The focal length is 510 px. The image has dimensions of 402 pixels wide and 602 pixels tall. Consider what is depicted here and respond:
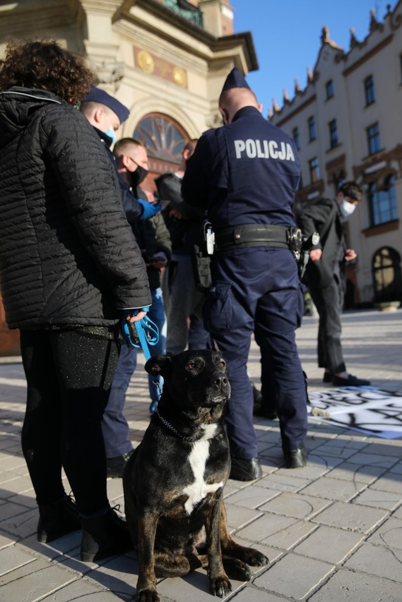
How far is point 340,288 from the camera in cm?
569

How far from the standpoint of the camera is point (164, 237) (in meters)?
4.25

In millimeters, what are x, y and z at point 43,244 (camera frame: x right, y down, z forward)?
(-645, -231, 2090)

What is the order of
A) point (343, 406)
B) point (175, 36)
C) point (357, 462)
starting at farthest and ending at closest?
1. point (175, 36)
2. point (343, 406)
3. point (357, 462)

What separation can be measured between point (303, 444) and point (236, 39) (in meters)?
10.8

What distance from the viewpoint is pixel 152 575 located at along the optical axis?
1798mm

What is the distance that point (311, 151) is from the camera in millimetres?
37969

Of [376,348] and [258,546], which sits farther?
[376,348]

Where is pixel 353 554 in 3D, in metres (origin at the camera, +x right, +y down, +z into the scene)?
(0.61, 1.01, 2.03)

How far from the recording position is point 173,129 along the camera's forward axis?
1112cm

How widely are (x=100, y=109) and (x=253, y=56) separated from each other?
1087 cm

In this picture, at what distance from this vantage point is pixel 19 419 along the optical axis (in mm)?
5016

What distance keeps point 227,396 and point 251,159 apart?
1664 millimetres

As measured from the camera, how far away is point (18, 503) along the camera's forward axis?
112 inches

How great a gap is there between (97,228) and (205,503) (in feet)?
3.70

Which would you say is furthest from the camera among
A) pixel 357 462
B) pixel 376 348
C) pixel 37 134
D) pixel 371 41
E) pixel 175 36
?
pixel 371 41

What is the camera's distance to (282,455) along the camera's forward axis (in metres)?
3.38

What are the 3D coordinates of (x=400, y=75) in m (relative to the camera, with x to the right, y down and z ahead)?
(11.68, -13.22, 29.81)

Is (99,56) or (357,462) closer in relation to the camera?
(357,462)

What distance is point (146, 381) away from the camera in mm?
6777

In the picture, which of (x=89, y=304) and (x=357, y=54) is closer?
(x=89, y=304)

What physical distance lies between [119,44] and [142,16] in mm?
926

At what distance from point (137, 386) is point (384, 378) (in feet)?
9.86
